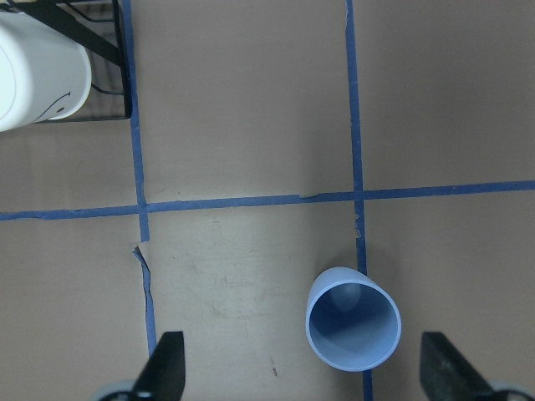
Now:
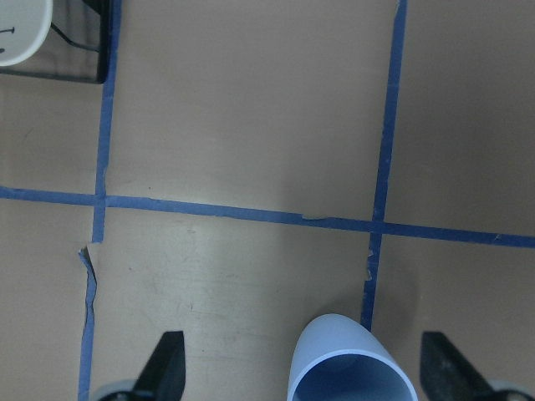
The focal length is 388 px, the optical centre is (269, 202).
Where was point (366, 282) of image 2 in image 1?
[357, 239]
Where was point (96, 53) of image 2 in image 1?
[122, 96]
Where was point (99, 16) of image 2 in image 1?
[118, 67]
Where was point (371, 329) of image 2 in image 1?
[367, 275]
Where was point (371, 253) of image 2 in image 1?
[357, 216]
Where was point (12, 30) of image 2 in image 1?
[68, 94]
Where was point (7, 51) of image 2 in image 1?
[65, 108]
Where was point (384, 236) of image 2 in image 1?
[365, 201]
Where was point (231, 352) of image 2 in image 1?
[261, 309]
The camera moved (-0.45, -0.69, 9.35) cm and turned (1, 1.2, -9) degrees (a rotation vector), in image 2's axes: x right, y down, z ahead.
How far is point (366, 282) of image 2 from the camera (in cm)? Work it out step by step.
In image 1: (357, 239)
Lens distortion: small
With the camera's turn undone = (357, 239) rotated by (-1, -1.2, 9) degrees = (341, 258)
Shift in x = 341 - 366 = -25 px
Pixels from centre = 341 - 269 = 72 px
Depth = (focal length * move right - pixels from centre * move ahead) / shift = (388 * (-0.45) - 72 * 9.35) / (-25) = (-174.6 - 673.2) / (-25) = -847.8 / (-25) = 33.9 cm
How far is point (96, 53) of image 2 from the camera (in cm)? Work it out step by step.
In image 1: (122, 96)
Lens distortion: small
With the camera's turn undone = (122, 96) rotated by (-1, -1.2, 9) degrees = (131, 80)
Shift in x = 131 - 96 = 35 px
Pixels from centre = 131 - 269 = -138 px
Depth = (focal length * move right - pixels from centre * move ahead) / shift = (388 * (-0.45) - (-138) * 9.35) / 35 = (-174.6 - (-1290.3)) / 35 = 1115.7 / 35 = 31.9 cm
